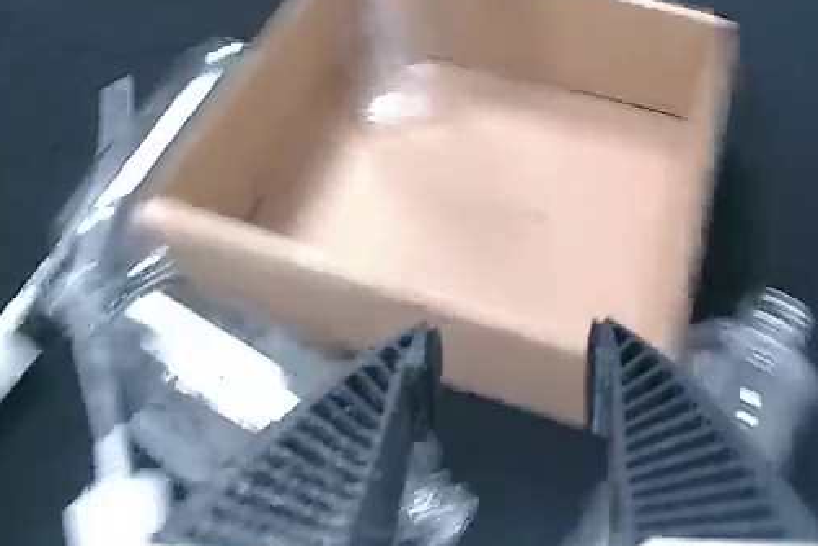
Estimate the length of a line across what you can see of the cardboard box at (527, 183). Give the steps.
Actual size ~ 15.9 cm
Edges: (226, 88), (700, 238)
Size in pixels = sqrt((700 - 226)**2 + (238 - 88)**2) = 497 px
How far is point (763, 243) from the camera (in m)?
0.276
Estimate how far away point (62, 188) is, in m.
0.272
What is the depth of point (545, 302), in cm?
25.6
